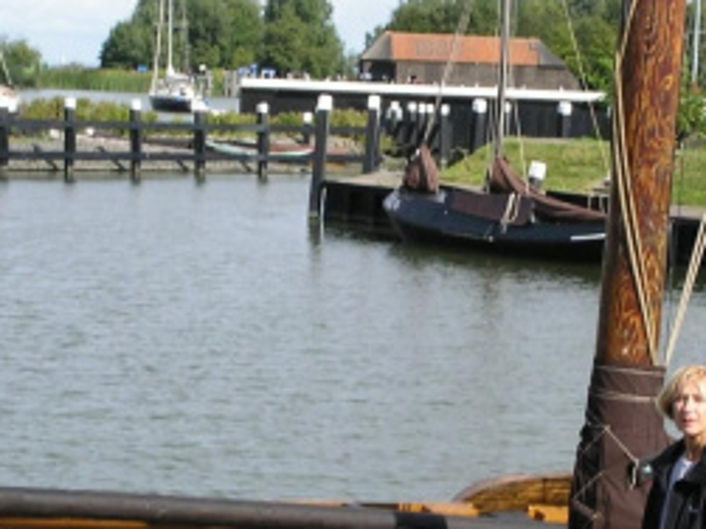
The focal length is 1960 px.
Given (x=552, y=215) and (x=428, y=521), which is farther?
(x=552, y=215)

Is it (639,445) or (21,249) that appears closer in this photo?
(639,445)

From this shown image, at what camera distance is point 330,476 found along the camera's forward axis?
17.7 meters

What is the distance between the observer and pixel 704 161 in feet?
166

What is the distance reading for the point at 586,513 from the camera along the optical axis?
26.1 ft

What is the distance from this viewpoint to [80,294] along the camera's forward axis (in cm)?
3225

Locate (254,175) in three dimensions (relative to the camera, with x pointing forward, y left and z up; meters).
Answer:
(71.05, 3.54, 3.18)

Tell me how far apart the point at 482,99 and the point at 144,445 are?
50.7m

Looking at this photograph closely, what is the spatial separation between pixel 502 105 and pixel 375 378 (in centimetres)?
2024

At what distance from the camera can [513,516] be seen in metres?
9.35

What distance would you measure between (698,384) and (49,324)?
22.3 m

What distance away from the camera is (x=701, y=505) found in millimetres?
6079

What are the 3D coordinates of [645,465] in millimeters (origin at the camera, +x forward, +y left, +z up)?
(6505, -977, -671)

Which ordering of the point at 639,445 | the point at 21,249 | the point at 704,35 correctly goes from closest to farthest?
the point at 639,445 → the point at 21,249 → the point at 704,35

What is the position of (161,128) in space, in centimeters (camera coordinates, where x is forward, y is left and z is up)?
(7173, 693, 493)

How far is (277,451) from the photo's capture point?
18810 mm

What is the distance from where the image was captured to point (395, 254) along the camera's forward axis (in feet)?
141

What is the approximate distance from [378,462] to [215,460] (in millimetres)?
1561

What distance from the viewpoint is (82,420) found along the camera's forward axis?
20053mm

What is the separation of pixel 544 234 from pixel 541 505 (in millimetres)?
30176

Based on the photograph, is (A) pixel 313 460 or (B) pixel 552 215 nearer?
(A) pixel 313 460

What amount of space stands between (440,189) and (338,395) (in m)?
22.0

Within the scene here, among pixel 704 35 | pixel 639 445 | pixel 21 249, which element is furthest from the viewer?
pixel 704 35
